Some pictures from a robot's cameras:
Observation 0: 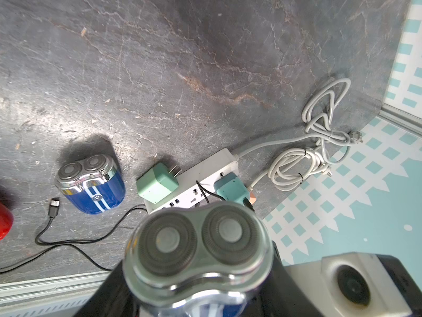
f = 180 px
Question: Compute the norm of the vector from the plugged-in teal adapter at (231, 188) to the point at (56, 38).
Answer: 24.9 cm

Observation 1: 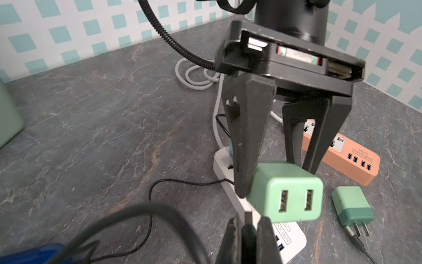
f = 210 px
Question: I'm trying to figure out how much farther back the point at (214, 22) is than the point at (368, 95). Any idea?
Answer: 20.1 cm

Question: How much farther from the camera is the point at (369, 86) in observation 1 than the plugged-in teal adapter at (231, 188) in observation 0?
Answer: 20.7 cm

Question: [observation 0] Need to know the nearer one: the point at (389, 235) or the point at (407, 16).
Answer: the point at (407, 16)

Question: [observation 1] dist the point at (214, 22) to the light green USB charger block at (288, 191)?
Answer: 65.2 cm

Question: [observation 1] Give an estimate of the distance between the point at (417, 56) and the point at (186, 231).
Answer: 65.2 cm

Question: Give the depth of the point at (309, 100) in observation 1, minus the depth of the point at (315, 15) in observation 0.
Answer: -8.3 cm

